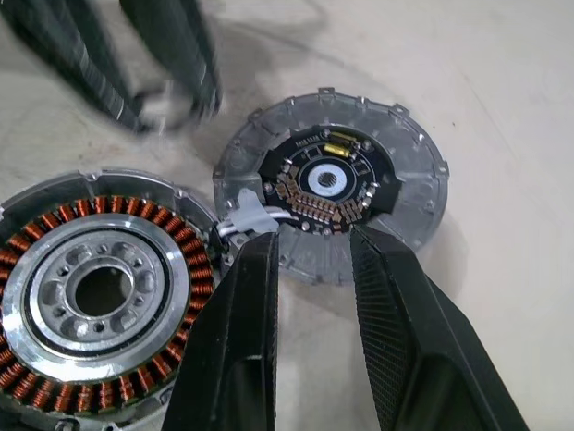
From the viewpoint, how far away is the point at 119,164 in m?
0.176

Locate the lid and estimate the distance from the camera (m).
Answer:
[332,194], 0.150 m

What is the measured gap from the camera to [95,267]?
0.133 metres

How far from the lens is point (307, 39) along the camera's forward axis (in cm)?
25.1

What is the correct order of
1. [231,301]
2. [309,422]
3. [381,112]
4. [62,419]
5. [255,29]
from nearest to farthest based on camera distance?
[231,301], [62,419], [309,422], [381,112], [255,29]

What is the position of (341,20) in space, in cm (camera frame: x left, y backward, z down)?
(-4.1, -27.2, -14.6)

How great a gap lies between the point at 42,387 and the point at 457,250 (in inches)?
7.09

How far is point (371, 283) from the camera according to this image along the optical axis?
3.18 inches

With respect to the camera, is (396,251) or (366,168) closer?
(396,251)

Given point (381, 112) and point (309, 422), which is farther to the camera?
point (381, 112)

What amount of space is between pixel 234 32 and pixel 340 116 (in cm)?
12.5

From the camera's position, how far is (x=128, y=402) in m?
0.114

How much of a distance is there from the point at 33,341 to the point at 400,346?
11.4 centimetres

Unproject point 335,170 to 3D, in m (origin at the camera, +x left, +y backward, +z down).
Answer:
(-0.021, -0.155, -0.019)

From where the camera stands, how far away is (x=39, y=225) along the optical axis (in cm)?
13.6

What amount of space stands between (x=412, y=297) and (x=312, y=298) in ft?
0.308

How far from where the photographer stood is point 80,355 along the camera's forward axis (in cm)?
11.4

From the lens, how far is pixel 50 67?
0.086 metres
